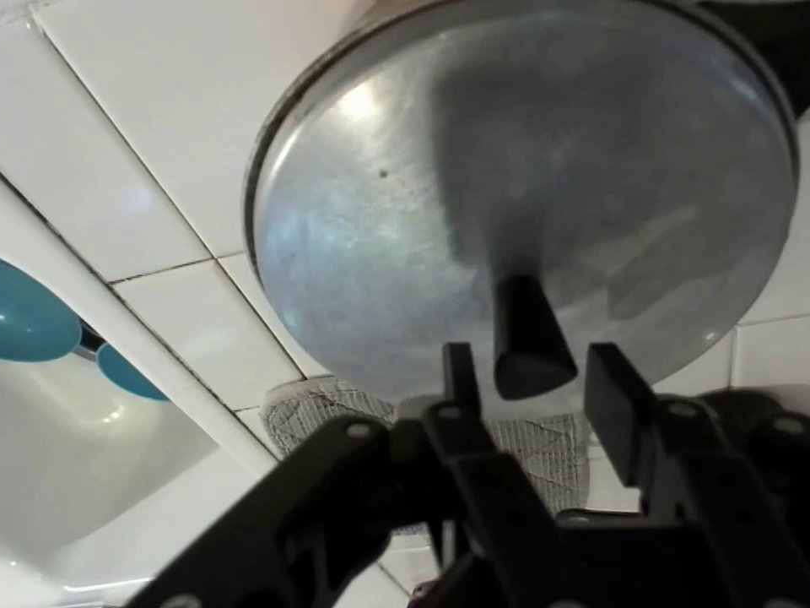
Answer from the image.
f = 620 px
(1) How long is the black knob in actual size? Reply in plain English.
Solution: It's 38 millimeters long.
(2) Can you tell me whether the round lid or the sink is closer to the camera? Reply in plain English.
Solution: That's the round lid.
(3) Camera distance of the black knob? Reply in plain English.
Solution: It's roughly 173 millimeters from the lens.
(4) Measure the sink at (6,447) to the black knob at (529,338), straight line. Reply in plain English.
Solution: 665 millimeters or so.
